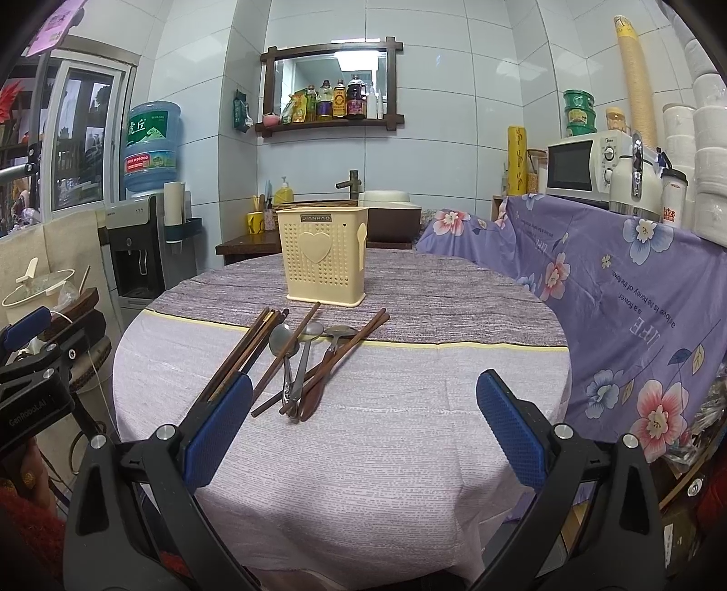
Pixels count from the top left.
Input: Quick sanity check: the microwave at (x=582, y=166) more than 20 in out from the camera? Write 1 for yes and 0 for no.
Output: 1
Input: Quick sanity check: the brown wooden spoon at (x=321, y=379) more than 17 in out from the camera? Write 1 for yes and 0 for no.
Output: 0
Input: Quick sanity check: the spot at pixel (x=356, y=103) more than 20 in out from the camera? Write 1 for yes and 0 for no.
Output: 1
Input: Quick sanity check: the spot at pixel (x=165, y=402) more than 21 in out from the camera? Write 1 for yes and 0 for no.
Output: 0
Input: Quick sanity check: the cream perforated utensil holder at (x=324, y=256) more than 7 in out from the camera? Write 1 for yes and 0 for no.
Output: 1
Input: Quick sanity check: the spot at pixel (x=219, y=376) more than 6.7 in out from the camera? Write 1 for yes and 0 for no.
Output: 1
